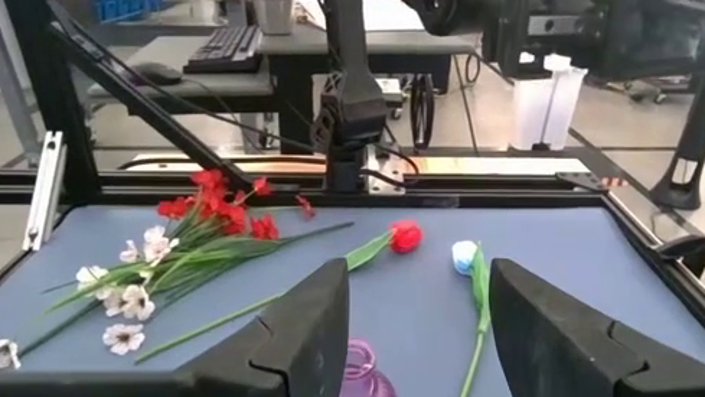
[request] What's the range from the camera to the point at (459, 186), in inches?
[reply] 26.9 in
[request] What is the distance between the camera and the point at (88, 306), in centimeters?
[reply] 46.8 cm
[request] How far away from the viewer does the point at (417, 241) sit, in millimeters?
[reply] 554 mm
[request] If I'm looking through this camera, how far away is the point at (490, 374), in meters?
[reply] 0.397 m
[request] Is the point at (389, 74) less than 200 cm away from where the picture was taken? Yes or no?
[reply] yes
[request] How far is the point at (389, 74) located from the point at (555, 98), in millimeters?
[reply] 2214 mm
